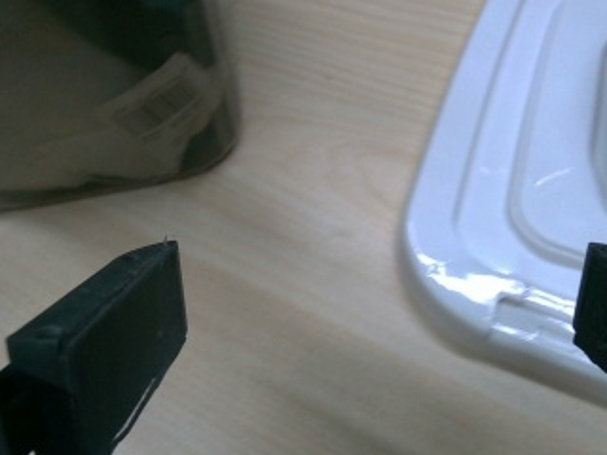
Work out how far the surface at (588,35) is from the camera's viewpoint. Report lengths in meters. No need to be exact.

0.19 meters

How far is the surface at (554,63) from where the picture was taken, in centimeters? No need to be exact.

19 centimeters

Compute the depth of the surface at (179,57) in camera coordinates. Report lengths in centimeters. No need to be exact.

13 centimeters

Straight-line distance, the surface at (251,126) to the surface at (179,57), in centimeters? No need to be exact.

6 centimeters

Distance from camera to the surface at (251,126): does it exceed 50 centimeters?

No

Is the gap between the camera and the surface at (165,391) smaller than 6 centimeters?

No

